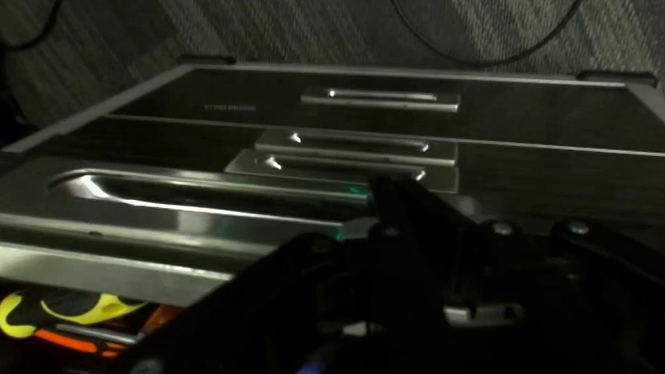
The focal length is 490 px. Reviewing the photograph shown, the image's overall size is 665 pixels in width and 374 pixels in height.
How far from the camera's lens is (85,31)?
1.24m

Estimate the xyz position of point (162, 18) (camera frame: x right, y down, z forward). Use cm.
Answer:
(-40.7, -40.5, 117.8)

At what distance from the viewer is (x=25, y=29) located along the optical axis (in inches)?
50.45

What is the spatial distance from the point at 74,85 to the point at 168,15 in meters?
0.36

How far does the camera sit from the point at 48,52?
1291mm

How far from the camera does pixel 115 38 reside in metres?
1.23

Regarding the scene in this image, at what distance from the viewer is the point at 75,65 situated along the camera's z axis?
1.29m

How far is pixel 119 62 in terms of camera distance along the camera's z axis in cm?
125.2

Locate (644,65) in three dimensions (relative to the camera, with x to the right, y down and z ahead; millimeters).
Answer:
(618, -241, 974)

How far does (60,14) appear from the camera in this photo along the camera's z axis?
4.070 feet

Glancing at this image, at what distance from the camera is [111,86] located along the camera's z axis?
1.28 m

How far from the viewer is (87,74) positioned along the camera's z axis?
1288 millimetres

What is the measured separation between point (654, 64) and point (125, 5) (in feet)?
3.86

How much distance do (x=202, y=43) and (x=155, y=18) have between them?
0.13 meters

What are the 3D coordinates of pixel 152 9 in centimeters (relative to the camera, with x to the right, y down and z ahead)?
(-43.2, -42.4, 117.6)
